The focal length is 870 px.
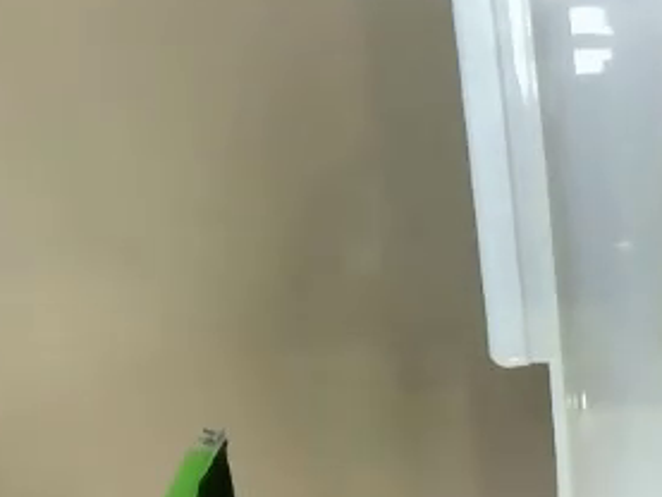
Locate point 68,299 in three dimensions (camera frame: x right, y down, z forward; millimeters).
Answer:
(-94, 19, 302)

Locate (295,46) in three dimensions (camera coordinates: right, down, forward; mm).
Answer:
(-11, -58, 247)

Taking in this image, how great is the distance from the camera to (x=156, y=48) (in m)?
0.262

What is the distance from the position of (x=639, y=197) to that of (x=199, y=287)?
14.1cm

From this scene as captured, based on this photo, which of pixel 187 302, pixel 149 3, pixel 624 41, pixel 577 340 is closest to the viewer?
pixel 624 41

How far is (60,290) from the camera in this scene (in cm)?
30.1

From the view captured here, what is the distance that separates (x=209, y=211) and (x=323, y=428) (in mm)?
79

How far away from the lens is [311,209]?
26.0 centimetres

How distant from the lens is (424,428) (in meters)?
0.269

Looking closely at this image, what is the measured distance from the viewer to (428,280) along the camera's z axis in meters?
0.254

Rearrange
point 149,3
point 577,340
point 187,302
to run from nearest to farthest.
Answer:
point 577,340 → point 149,3 → point 187,302

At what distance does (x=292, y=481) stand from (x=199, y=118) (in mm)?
125

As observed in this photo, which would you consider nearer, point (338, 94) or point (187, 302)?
point (338, 94)

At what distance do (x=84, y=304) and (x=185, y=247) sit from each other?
49 millimetres

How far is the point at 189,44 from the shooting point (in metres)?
0.258

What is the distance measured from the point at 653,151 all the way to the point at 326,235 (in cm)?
9.9

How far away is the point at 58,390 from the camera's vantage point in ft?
1.037

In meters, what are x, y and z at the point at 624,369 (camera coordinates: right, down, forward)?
(0.082, 0.035, 0.235)

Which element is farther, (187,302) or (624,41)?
(187,302)

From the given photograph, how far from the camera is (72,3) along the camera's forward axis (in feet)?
0.879

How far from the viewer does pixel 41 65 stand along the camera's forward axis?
27.8 cm

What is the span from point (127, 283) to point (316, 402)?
75mm
